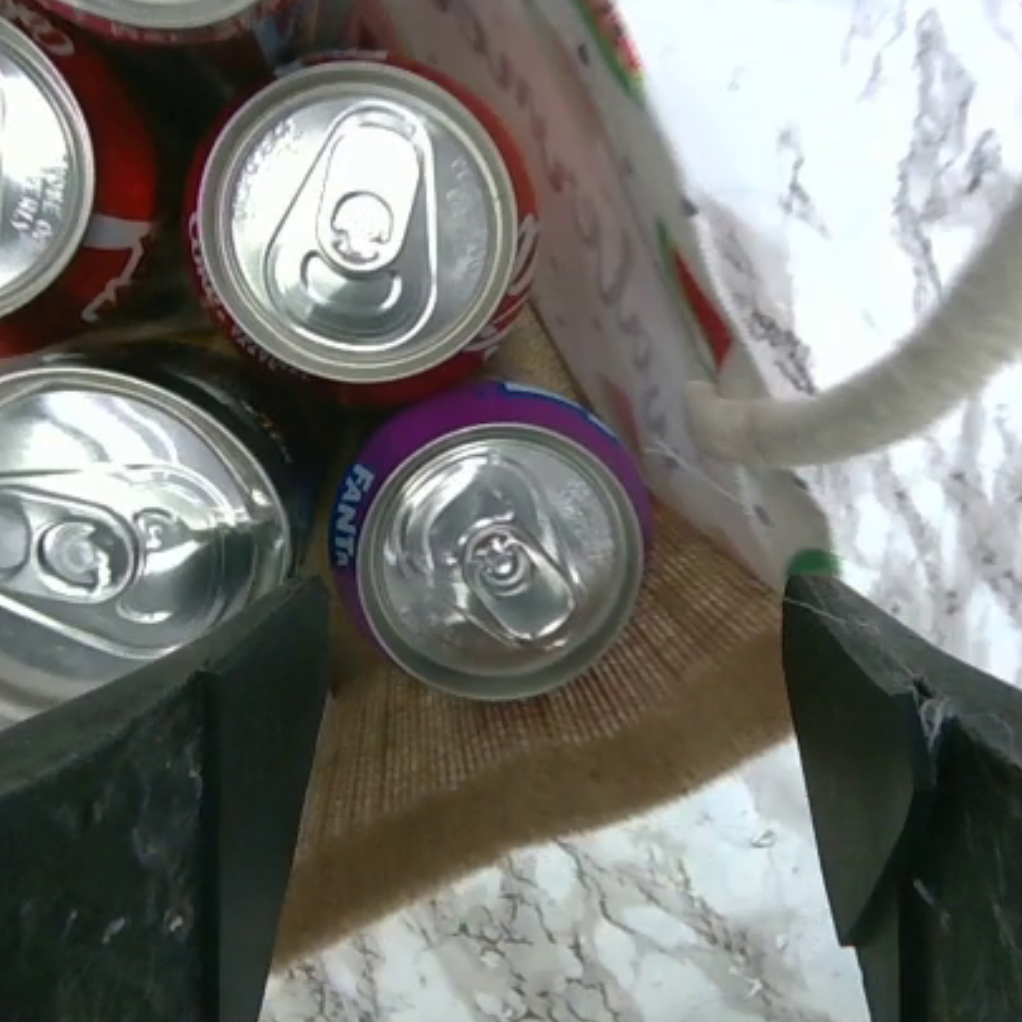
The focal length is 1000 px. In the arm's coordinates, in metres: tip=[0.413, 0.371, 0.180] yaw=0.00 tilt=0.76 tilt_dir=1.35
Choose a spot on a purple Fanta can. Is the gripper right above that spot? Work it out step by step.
Purple Fanta can: at (498, 556)
Where the gripper would land: (521, 538)
Gap right in the image ≈ -0.004 m
Gap up in the image ≈ -0.003 m
Image right, in the arm's axes = (cos(yaw), sin(yaw)) = (cos(0.00), sin(0.00)) = (1.000, 0.000)
Image up, in the arm's axes = (-sin(yaw), cos(yaw)) = (0.000, 1.000)
Move = gap right × image right + gap up × image up = -0.004 × (1.000, 0.000) + (-0.003) × (0.000, 1.000) = (-0.004, -0.003) m
Target = tip + move = (0.413, 0.371) + (-0.004, -0.003) = (0.409, 0.368) m
Length of the move = √((-0.004)² + (-0.003)²) = 0.005 m
Lined up (within 0.02 m)? 0.005 < 0.02, so yes
